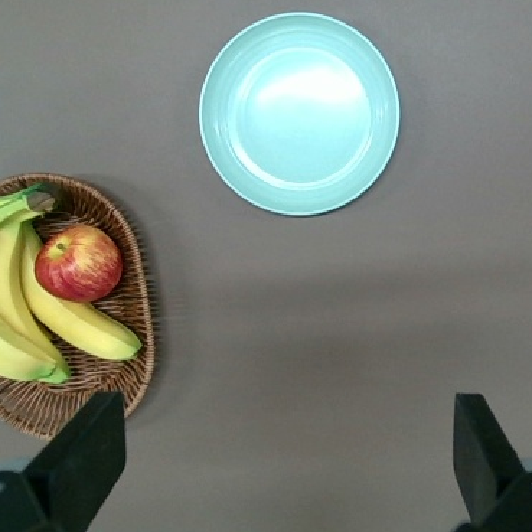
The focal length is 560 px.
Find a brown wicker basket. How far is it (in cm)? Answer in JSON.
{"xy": [38, 410], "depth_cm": 58.7}
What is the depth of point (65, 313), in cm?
54.7
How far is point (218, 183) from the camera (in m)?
0.581
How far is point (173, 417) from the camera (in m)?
0.603
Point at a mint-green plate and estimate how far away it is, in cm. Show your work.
Position in the image: (300, 94)
Edge pixels: (299, 13), (299, 215)
Apparent size = 215 - 13 = 202 px
True size ~ 19.8 cm
Depth = focal length * true size / apparent size = 560 * 19.8 / 202 = 54.9 cm
